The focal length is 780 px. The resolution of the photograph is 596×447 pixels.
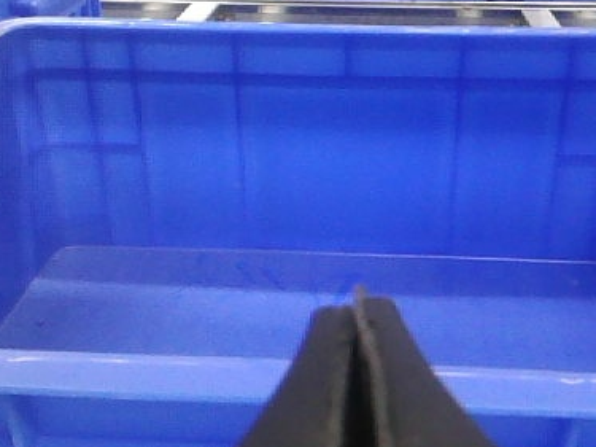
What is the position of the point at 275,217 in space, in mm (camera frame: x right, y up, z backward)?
(-15, 4, -526)

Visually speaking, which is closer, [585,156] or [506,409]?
[506,409]

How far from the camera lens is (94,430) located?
20.9cm

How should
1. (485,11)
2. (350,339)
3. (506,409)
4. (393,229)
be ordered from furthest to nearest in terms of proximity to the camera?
(485,11) > (393,229) > (506,409) > (350,339)

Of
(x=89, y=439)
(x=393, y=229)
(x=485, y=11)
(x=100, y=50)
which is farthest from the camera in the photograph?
(x=485, y=11)

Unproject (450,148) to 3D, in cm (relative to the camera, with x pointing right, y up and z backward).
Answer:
(9.7, 4.7, -48.9)

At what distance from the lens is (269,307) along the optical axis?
48.9cm

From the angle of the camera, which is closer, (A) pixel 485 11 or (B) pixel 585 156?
(B) pixel 585 156

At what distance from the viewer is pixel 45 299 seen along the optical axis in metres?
0.502

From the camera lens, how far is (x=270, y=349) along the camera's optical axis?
1.503 feet

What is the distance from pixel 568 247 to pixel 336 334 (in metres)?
0.448

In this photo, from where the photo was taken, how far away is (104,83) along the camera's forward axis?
0.492 m

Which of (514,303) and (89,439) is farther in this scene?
(514,303)

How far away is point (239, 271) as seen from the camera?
522 millimetres

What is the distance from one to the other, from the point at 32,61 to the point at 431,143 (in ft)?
0.827

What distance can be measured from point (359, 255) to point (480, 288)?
0.276ft

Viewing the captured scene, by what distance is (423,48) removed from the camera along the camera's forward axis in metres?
0.459

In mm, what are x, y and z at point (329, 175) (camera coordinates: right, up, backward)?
(21, 31, -507)

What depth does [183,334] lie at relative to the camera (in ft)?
1.545

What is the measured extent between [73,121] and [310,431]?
456 millimetres

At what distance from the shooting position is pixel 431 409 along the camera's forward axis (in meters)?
0.085

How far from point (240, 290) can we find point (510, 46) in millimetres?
225

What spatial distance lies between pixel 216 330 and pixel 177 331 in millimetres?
23
